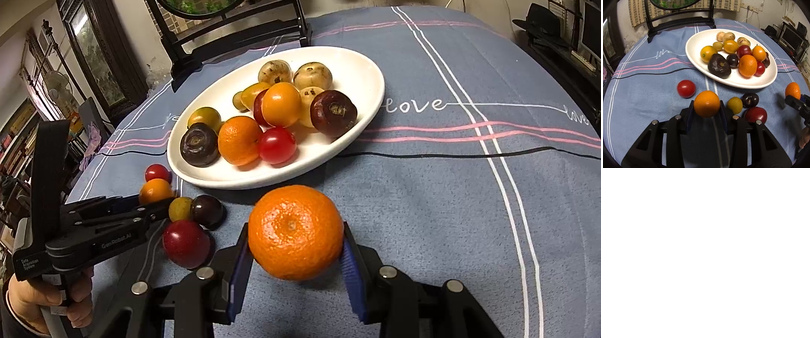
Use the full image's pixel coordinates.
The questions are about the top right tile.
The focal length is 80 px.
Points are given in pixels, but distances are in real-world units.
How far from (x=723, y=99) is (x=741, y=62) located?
0.259 feet

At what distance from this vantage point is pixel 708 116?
0.329ft

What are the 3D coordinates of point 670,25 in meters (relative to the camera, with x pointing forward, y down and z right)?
(0.313, -0.300, -0.188)

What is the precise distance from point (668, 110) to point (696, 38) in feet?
0.664

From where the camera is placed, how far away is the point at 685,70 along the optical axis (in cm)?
15.5

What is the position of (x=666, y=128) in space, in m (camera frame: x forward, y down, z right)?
(0.064, 0.048, -0.041)

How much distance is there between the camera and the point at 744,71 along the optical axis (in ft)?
0.454

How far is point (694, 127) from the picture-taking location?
10.6cm

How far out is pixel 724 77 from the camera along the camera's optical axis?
143 mm

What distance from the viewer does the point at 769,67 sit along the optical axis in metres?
0.168

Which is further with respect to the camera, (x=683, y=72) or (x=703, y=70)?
(x=683, y=72)

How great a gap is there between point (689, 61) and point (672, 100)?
0.316ft

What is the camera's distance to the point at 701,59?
0.585ft

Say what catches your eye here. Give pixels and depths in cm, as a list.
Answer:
- dark plum [750,100]: 11.2 cm
- red tomato [686,88]: 12.0 cm
- red plum [755,114]: 9.0 cm
- smooth orange fruit [706,100]: 9.8 cm
- yellow-green fruit [735,105]: 10.9 cm

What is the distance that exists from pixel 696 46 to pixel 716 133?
20.9 cm

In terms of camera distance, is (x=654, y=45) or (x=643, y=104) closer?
(x=643, y=104)

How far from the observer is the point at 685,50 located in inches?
6.25

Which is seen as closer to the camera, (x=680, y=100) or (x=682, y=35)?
(x=680, y=100)
